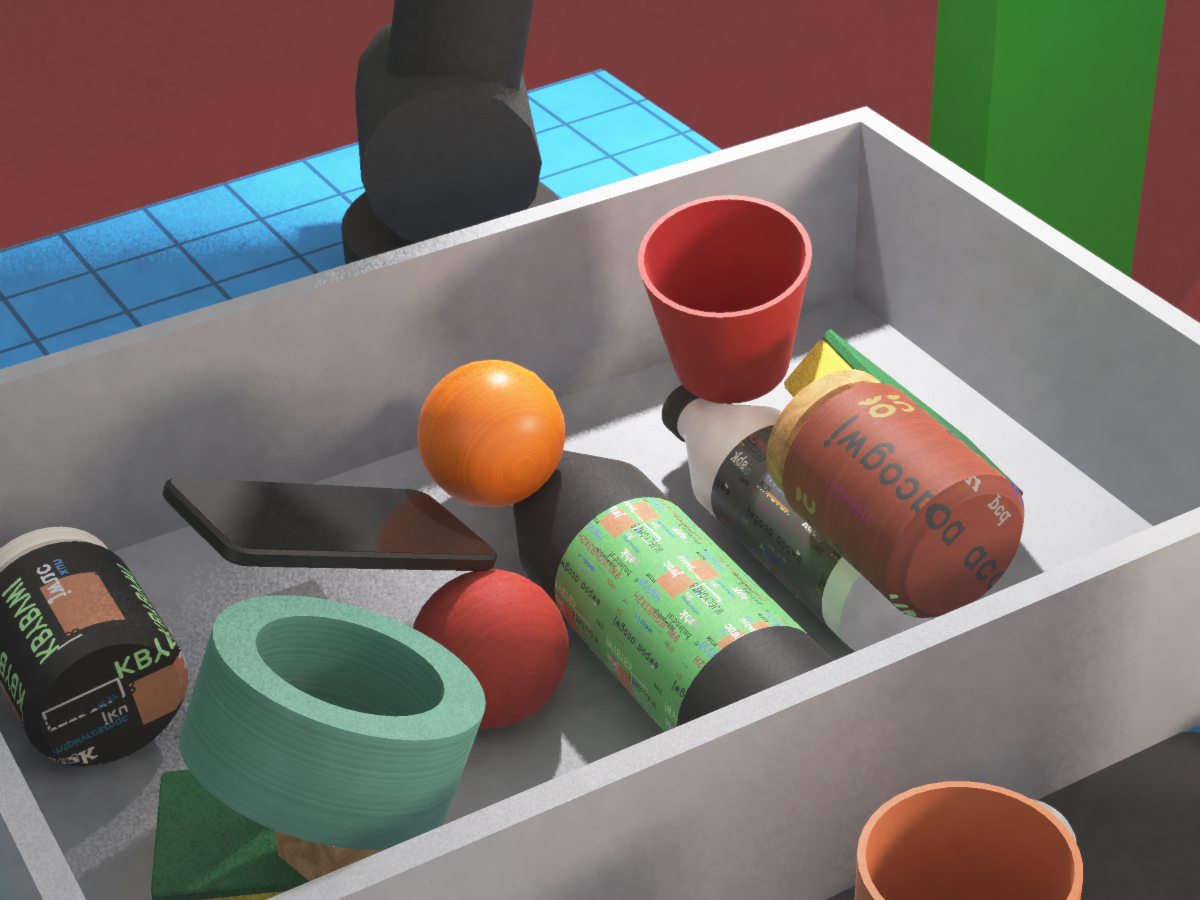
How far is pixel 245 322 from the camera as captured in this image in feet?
3.589

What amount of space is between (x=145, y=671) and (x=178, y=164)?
6.552 ft

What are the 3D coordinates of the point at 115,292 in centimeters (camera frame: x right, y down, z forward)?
(-29.8, -9.7, 134.1)

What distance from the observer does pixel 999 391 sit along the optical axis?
1.198 m

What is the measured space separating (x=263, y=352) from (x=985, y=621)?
417mm

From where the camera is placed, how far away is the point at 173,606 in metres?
1.086

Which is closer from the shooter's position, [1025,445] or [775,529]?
[775,529]

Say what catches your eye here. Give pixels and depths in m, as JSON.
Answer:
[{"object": "jar", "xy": [83, 649], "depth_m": 0.950}]

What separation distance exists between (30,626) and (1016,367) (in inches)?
21.10

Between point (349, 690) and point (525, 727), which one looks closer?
point (349, 690)

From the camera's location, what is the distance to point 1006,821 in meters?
0.810

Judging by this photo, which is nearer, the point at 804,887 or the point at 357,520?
the point at 804,887

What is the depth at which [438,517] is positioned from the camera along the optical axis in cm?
100.8

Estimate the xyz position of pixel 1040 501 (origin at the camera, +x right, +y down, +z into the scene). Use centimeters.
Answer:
(22.9, 2.7, 113.4)

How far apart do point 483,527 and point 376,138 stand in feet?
0.827

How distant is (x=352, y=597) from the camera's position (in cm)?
108.7

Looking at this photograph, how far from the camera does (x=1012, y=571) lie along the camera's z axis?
3.567ft

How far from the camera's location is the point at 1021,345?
1166 mm
